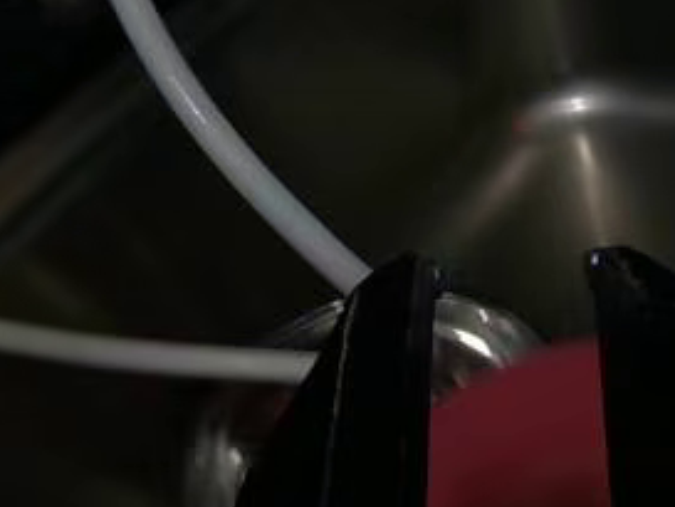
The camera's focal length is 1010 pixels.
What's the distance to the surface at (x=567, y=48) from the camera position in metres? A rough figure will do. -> Estimated at 0.56 m.
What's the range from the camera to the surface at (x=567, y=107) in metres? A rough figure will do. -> 0.57 m, roughly.
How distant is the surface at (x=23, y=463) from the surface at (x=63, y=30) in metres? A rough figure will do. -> Roughly 0.19 m.
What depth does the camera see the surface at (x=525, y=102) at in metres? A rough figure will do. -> Close to 0.57 m.
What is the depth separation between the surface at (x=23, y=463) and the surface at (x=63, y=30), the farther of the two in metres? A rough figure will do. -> Approximately 0.07 m.
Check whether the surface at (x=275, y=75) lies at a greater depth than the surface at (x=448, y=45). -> No
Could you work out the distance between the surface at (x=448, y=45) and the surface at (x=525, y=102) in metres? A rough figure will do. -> Close to 0.07 m.
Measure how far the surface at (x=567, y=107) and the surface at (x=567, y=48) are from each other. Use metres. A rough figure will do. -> Close to 0.04 m.
